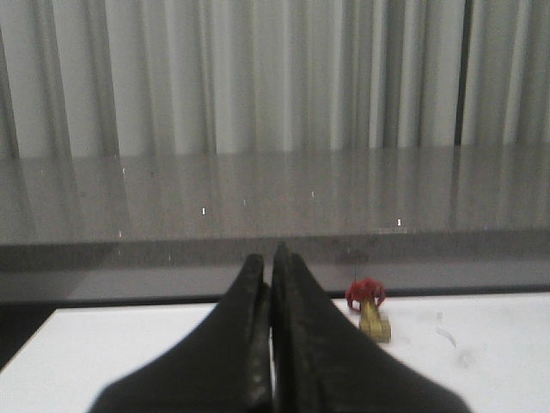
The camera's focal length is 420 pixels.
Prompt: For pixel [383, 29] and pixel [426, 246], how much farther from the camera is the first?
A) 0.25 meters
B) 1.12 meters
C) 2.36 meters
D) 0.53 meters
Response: D

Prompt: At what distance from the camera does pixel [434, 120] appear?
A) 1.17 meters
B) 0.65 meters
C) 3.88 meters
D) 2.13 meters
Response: A

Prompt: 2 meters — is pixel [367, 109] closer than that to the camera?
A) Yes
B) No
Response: A

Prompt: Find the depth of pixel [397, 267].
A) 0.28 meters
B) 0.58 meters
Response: B

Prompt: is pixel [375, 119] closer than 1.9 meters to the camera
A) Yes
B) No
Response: A

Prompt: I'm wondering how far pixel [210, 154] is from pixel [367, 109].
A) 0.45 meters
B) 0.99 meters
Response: A

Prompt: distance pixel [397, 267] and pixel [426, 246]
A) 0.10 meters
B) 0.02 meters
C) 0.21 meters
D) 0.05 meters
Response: D

